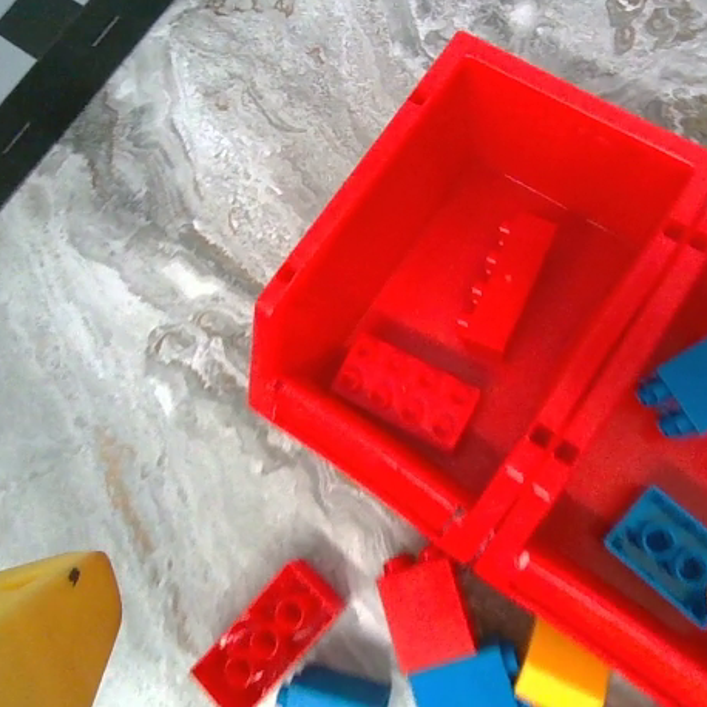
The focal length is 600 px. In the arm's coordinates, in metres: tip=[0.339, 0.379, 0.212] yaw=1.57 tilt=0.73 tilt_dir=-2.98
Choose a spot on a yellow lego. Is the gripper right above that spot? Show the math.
Yellow lego: pixel (562, 679)
Going straight down, the gripper lands at: (469, 544)
Offset right in the image ≈ 0.033 m
Offset up in the image ≈ -0.051 m
Image right, in the arm's axes = (cos(yaw), sin(yaw)) = (cos(1.57), sin(1.57)) = (0.001, 1.000)
Image up, in the arm's axes = (-sin(yaw), cos(yaw)) = (-1.000, 0.001)
Move = offset right * image right + offset up * image up = 0.033 * (0.001, 1.000) + (-0.051) * (-1.000, 0.001) = (0.051, 0.033) m
New position = tip + move = (0.339, 0.379) + (0.051, 0.033) = (0.390, 0.412) m
Distance to move = sqrt(0.051^2 + 0.033^2) = 0.061 m
Lined up (within 0.02 m)? 0.061 >= 0.02, so no
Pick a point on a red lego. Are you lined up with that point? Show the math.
Red lego: pixel (298, 604)
Going straight down, the gripper lands at: (469, 544)
Offset right in the image ≈ -0.077 m
Offset up in the image ≈ -0.025 m
Image right, in the arm's axes = (cos(yaw), sin(yaw)) = (cos(1.57), sin(1.57)) = (0.001, 1.000)
Image up, in the arm's axes = (-sin(yaw), cos(yaw)) = (-1.000, 0.001)
Move = offset right * image right + offset up * image up = -0.077 * (0.001, 1.000) + (-0.025) * (-1.000, 0.001) = (0.025, -0.077) m
New position = tip + move = (0.339, 0.379) + (0.025, -0.077) = (0.364, 0.302) m
Distance to move = sqrt(0.025^2 + (-0.077)^2) = 0.081 m
Lined up (within 0.02 m)? 0.081 >= 0.02, so no
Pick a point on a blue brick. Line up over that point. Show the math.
Blue brick: pixel (661, 542)
Going straight down, the gripper lands at: (469, 544)
Offset right in the image ≈ 0.077 m
Offset up in the image ≈ -0.001 m
Image right, in the arm's axes = (cos(yaw), sin(yaw)) = (cos(1.57), sin(1.57)) = (0.001, 1.000)
Image up, in the arm's axes = (-sin(yaw), cos(yaw)) = (-1.000, 0.001)
Move = offset right * image right + offset up * image up = 0.077 * (0.001, 1.000) + (-0.001) * (-1.000, 0.001) = (0.001, 0.077) m
New position = tip + move = (0.339, 0.379) + (0.001, 0.077) = (0.340, 0.456) m
Distance to move = sqrt(0.001^2 + 0.077^2) = 0.077 m
Lined up to begin with (within 0.02 m)? 0.077 >= 0.02, so no
